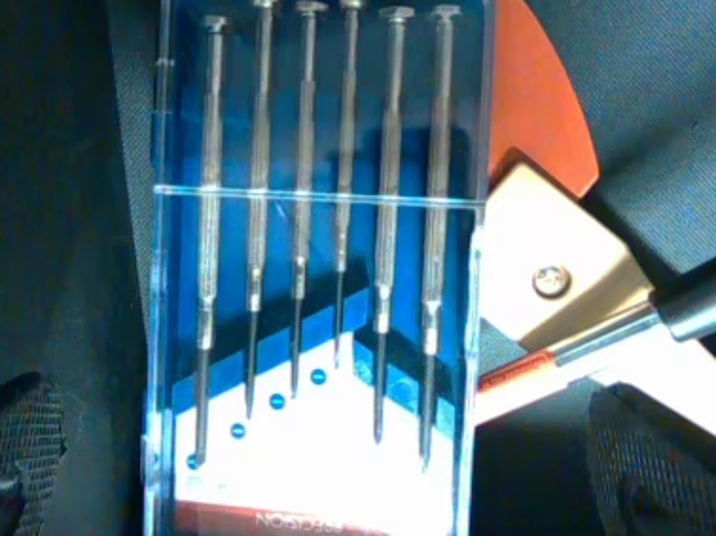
Looking through the wrist camera, do I go up or down to face the bit case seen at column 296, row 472 head-on?

Head down to aim at the bit case.

